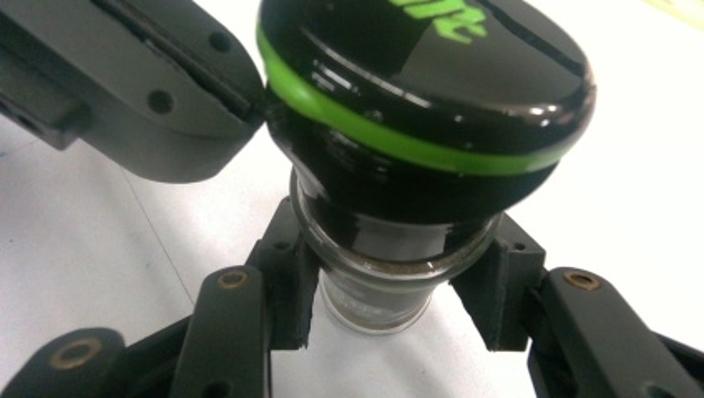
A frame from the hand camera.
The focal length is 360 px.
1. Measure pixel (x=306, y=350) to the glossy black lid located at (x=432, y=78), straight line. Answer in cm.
11.2 centimetres.
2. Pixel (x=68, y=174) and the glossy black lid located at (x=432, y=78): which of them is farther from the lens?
Pixel (x=68, y=174).
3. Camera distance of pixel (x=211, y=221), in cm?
15.1 centimetres.
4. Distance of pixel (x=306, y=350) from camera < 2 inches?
No.
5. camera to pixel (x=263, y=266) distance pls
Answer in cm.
7.2 centimetres.
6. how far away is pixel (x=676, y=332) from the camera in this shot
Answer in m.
0.128 metres.
